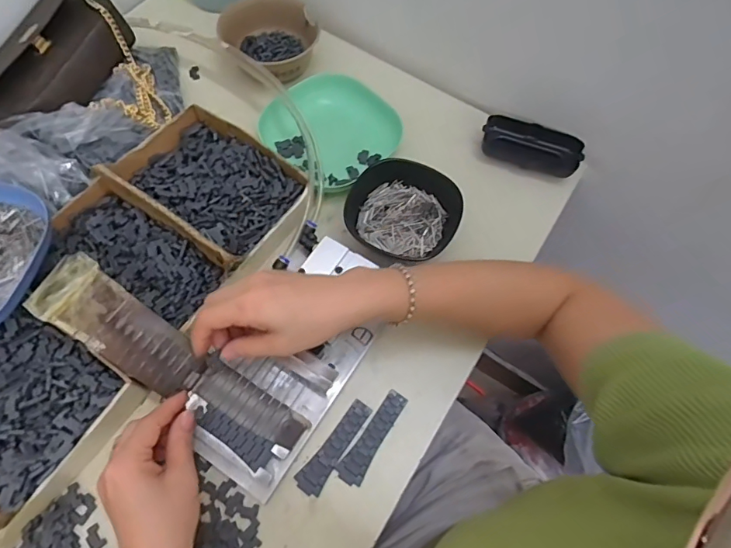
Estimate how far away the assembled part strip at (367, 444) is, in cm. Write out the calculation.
Edges: (395, 392), (344, 482)
Actual size ≈ 9.0 cm
Size in the image = sqrt((395 - 344)^2 + (482 - 392)^2) = 103 px
Focal length ≈ 470 px
Distance from the camera = focal length * actual size / size in the image = 470 * 9.0 / 103 = 41.1 cm
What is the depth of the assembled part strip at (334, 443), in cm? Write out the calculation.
Edges: (360, 401), (302, 491)
Actual size ≈ 9.2 cm
Size in the image = sqrt((360 - 302)^2 + (491 - 401)^2) = 107 px
Distance from the camera = focal length * actual size / size in the image = 470 * 9.2 / 107 = 40.4 cm
